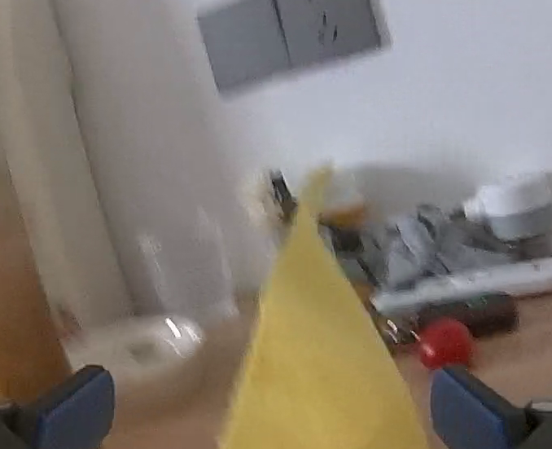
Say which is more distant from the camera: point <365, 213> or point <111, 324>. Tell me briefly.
That would be point <111, 324>.
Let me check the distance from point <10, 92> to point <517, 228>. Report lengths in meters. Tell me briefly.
About 0.513 metres, straight-line.
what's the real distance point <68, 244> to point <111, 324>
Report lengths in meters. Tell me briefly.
Close to 0.105 metres.
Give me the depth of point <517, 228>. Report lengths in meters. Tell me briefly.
The depth is 0.444 metres.
